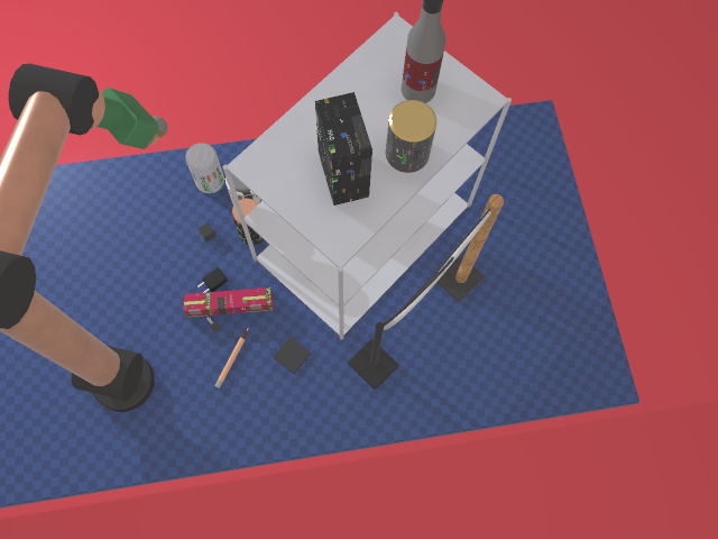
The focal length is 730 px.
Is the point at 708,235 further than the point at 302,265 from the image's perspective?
Yes

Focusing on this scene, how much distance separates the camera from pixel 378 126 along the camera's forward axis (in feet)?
4.060

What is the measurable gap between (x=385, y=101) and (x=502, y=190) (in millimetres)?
525

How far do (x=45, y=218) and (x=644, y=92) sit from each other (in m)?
2.068

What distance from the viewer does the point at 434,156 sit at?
4.002ft

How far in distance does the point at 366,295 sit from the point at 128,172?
623 mm

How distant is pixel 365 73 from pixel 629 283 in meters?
1.465

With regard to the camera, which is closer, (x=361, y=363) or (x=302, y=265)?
(x=302, y=265)

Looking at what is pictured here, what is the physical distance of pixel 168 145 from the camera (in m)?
2.523

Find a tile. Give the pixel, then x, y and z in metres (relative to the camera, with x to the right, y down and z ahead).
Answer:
(292, 355), at (-0.141, 0.181, 1.534)

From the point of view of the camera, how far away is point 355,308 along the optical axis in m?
1.574

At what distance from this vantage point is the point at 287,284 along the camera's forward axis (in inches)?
62.58

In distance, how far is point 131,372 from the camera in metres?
1.390

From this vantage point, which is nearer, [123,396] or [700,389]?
[123,396]

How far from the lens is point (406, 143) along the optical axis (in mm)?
1115

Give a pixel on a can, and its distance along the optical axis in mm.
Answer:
(410,135), 1107 mm

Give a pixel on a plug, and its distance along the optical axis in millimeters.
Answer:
(213, 280), 1572 millimeters

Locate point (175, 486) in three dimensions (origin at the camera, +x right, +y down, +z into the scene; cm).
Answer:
(-53.9, 63.8, 214.1)

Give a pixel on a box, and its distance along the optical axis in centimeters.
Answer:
(343, 148), 104.2 centimeters

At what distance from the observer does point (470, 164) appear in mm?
1457

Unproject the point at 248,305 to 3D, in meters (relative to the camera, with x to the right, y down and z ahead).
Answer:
(-0.233, 0.077, 1.533)
